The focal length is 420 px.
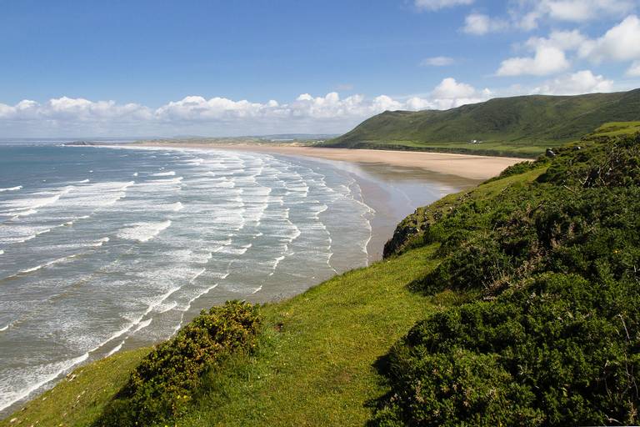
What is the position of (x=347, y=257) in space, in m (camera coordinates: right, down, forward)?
(2.04, 3.29, 31.36)

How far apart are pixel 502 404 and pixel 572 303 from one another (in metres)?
3.00

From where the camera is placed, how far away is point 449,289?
44.3 ft

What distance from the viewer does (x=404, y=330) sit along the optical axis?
11.5m

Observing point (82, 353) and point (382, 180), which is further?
point (382, 180)

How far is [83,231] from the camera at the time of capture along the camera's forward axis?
40562 mm

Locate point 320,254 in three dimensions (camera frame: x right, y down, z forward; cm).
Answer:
(3, 320, 3228)

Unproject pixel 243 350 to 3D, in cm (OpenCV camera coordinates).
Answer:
(-207, 372, 1130)

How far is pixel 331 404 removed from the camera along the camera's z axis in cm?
886

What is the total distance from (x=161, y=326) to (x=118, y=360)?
6.21 meters

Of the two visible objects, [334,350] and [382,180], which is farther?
[382,180]

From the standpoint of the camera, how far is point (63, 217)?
47.0m

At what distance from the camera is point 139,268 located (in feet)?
98.3

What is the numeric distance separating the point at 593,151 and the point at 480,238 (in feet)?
61.1

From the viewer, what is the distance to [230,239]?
37.2 meters

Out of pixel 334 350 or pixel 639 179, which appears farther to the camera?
pixel 639 179

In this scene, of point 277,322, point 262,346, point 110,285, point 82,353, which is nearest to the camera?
point 262,346

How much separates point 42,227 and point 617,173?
1876 inches

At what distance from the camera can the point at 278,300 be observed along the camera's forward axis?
76.4 feet

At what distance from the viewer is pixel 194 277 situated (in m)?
28.1

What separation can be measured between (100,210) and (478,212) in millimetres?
44925

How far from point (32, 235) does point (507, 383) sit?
43790 mm

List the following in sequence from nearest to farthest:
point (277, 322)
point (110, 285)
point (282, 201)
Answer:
1. point (277, 322)
2. point (110, 285)
3. point (282, 201)
